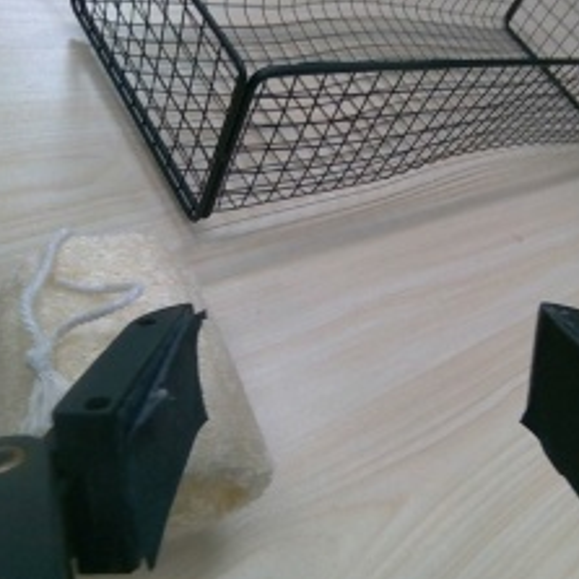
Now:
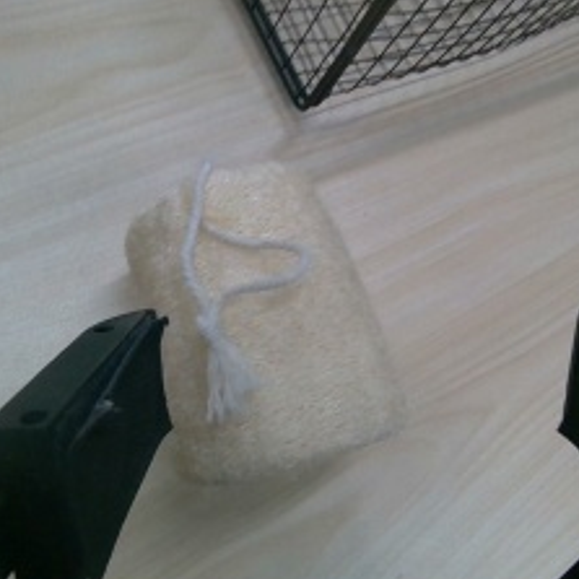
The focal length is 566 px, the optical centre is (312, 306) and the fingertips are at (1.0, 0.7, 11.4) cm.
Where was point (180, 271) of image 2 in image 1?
[21, 313]
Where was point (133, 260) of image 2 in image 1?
out of view
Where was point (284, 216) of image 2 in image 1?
[135, 271]
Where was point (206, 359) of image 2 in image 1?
[31, 389]
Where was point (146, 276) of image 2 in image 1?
out of view
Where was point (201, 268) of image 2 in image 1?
[44, 312]
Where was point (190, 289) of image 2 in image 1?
[26, 326]
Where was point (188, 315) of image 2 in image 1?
[22, 353]
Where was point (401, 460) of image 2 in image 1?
[300, 556]
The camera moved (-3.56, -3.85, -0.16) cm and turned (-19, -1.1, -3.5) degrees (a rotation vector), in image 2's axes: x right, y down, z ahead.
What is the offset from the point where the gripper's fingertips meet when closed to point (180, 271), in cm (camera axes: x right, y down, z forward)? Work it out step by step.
In image 1: (21, 313)
Lens distortion: small
Without the rotation = (21, 313) rotated by (19, 1.1, 3.5) degrees = (24, 101)
Parallax in y = 101 - 271 = -170 px
Pixels from centre = 101 - 306 = -205 px
Depth = (focal length * move down - pixels from centre * move ahead) / parallax = (566 * (-3.85) - (-205) * (-0.16)) / (-170) = (-2179.1 - 32.8) / (-170) = -2211.9 / (-170) = 13.0 cm
Right of the camera = (x - centre x) * depth / focal length = (180 - 312) * 13.0 / 566 = -3.0 cm
Down from the camera = (y - centre y) * depth / focal length = (271 - 306) * 13.0 / 566 = -0.8 cm
From the fingertips = (right, down, depth) - fingertips = (-3.0, -0.8, 13.0) - (1.0, 0.7, 11.4) = (-4.0, -1.5, 1.6) cm
Would the fingertips close on that exact spot? no
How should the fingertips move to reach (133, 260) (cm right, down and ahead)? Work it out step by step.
In image 1: out of view, so can't triangulate
Depth by eye ≈ 14.7 cm
Right of the camera = (x - centre x) * depth / focal length = (133 - 312) * 14.7 / 566 = -4.6 cm
Down from the camera = (y - centre y) * depth / focal length = (260 - 306) * 14.7 / 566 = -1.2 cm
From the fingertips = (right, down, depth) - fingertips = (-4.6, -1.2, 14.7) - (1.0, 0.7, 11.4) = (-5.6, -1.9, 3.3) cm
Would the fingertips close on that exact spot? no
